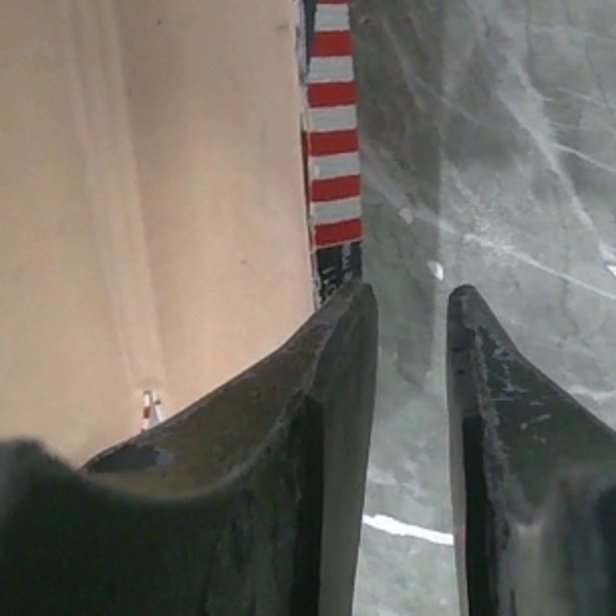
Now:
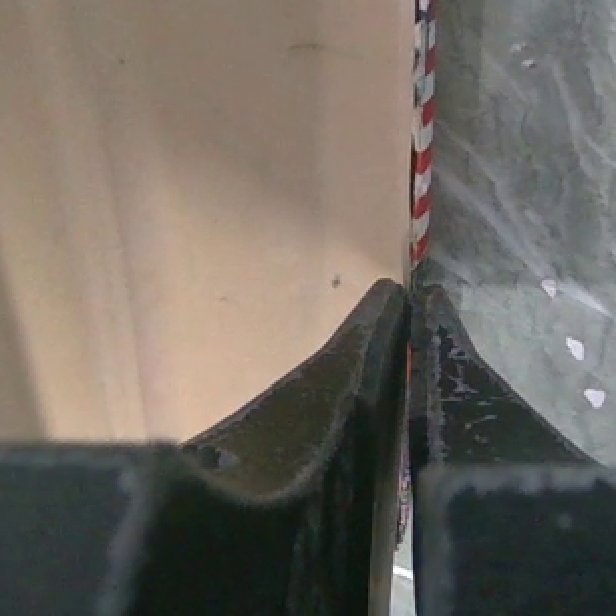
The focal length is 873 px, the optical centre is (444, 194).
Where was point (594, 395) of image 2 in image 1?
hidden
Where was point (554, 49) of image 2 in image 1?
[381, 5]
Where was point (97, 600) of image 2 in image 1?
on the gripper
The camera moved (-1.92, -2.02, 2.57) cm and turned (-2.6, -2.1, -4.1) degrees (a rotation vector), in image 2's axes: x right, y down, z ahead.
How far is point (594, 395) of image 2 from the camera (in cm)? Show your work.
In image 1: hidden, so can't triangulate
Estimated depth ≈ 15.8 cm
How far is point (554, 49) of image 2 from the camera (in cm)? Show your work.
In image 1: (381, 5)
Lens distortion: small
With the camera's turn undone = (381, 5) rotated by (2.6, 2.1, 4.1) degrees = (428, -39)
Disparity in x = 428 − 554 = -126 px
Pixels from centre = 428 − 444 = -16 px
Depth = (focal length × move right − pixels from centre × move ahead) / disparity = (873 × (-1.92) − (-16) × 2.57) / (-126) = (-1676.16 − (-41.12)) / (-126) = -1635.04 / (-126) = 13.0 cm
